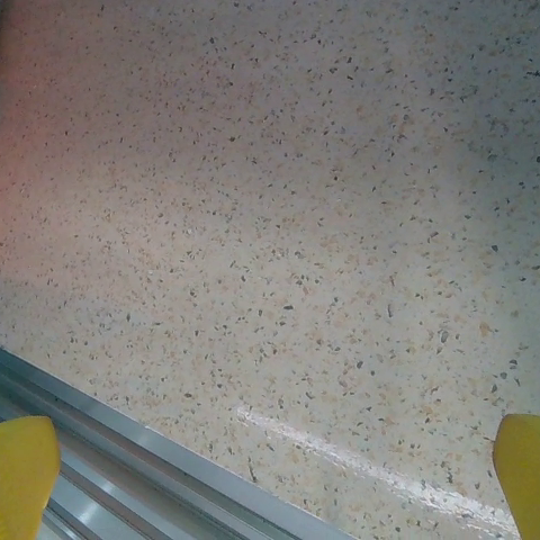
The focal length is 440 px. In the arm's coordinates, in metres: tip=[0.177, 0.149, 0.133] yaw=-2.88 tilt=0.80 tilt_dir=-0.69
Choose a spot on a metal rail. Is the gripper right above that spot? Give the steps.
Metal rail: pixel (74, 416)
Where the gripper would land: (417, 389)
Gap right in the image ≈ -0.246 m
Gap up in the image ≈ -0.030 m
Image right, in the arm's axes = (cos(yaw), sin(yaw)) = (cos(-2.88), sin(-2.88)) = (-0.966, -0.259)
Image up, in the arm's axes = (-sin(yaw), cos(yaw)) = (0.259, -0.966)
Move = gap right * image right + gap up * image up = -0.246 * (-0.966, -0.259) + (-0.030) * (0.259, -0.966) = (0.230, 0.093) m
Goal = tip + move = (0.177, 0.149) + (0.230, 0.093) = (0.407, 0.242) m
Distance to move = sqrt(0.230^2 + 0.093^2) = 0.248 m
Lined up (within 0.02 m)? 0.248 >= 0.02, so no
